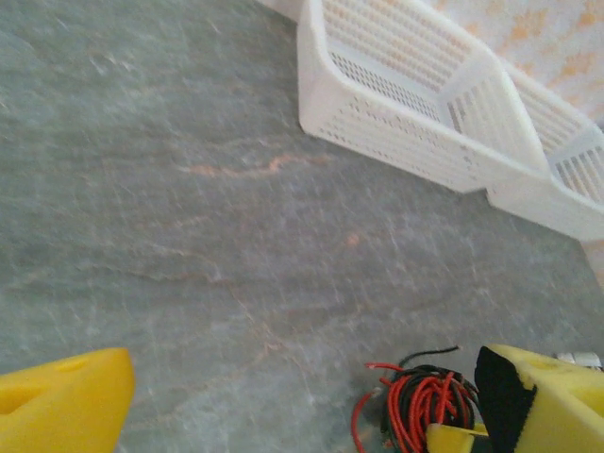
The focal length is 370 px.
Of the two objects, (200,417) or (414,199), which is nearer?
(200,417)

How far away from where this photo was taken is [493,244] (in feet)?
1.746

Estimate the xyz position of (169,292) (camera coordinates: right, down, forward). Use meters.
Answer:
(-0.093, 0.047, 0.270)

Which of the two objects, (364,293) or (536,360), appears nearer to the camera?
(536,360)

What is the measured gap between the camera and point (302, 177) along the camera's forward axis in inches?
15.49

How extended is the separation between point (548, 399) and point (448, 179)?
0.459m

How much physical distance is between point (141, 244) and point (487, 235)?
469 millimetres

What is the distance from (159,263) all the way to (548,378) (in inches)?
10.03

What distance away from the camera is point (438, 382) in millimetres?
293

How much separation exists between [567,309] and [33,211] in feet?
2.235

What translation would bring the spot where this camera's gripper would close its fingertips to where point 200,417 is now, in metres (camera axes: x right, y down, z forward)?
(-0.065, 0.091, 0.150)

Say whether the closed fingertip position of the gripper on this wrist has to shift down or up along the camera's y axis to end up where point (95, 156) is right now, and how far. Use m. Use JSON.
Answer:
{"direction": "up", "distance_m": 0.090}

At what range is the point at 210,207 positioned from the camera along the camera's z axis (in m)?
0.321

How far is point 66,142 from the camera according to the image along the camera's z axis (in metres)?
0.281

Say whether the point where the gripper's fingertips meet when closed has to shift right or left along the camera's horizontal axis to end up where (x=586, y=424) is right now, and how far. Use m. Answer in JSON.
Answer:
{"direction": "right", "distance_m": 0.045}

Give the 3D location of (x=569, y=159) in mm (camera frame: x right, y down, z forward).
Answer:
(561, -141, 757)

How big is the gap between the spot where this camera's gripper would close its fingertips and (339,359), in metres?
0.240

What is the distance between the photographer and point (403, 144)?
0.416 m

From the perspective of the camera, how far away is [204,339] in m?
0.268

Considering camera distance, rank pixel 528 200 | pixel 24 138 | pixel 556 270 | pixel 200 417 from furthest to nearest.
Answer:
pixel 556 270, pixel 528 200, pixel 24 138, pixel 200 417

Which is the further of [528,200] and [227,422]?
[528,200]

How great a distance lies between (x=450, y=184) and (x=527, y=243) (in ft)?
0.638

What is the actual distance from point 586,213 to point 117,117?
0.630 metres

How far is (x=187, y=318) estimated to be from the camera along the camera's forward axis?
0.269 meters

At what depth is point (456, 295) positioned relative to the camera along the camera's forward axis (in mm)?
437

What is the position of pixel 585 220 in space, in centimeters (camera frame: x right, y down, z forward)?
(44.9, -1.1, 57.2)

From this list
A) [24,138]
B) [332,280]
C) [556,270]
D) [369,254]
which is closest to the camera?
[24,138]
